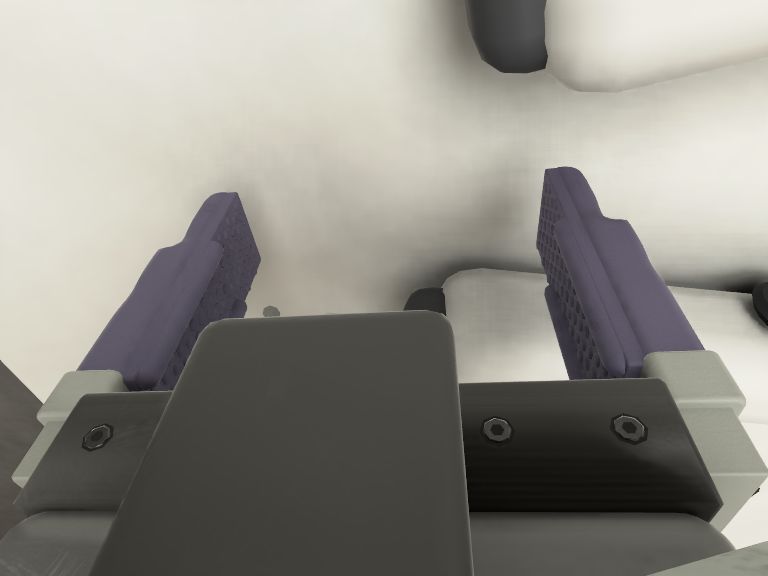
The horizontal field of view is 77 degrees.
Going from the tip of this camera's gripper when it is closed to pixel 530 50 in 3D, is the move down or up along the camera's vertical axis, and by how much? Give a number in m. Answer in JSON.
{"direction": "up", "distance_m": 0.030}

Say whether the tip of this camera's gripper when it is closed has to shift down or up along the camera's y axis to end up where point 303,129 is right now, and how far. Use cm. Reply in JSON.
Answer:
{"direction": "up", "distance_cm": 3.1}

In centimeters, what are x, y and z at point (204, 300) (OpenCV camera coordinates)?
(-4.7, 0.3, 12.6)

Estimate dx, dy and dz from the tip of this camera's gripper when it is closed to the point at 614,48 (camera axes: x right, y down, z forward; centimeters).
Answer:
(4.5, -2.6, -6.0)

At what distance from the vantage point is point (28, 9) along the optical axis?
144 mm

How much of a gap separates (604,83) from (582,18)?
0.054ft

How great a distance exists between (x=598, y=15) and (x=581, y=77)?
0.01 m

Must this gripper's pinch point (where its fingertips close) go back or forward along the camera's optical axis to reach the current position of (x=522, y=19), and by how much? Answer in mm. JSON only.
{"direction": "back", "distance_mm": 55}

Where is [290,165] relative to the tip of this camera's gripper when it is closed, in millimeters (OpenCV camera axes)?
(-36, -21, 17)

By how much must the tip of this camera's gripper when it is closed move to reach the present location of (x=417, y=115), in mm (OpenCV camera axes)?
(9, -34, 3)

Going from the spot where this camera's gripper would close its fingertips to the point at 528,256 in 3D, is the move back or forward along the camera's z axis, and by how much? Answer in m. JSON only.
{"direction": "forward", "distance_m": 0.039}

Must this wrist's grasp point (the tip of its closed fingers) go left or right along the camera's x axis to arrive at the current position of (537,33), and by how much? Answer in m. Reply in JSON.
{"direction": "right", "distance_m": 0.031}

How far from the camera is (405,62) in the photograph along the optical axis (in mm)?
148

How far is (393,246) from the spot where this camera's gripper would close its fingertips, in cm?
3.9

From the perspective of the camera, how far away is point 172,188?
0.18 m

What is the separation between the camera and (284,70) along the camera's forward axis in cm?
15.2

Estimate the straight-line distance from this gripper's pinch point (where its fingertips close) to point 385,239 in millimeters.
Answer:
37

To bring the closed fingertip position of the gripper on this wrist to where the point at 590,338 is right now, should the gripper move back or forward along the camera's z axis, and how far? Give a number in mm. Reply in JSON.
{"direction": "back", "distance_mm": 52}

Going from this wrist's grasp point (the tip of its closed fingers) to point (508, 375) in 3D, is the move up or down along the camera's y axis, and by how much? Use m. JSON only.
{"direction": "down", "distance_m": 0.053}

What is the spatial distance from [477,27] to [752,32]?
5.4cm
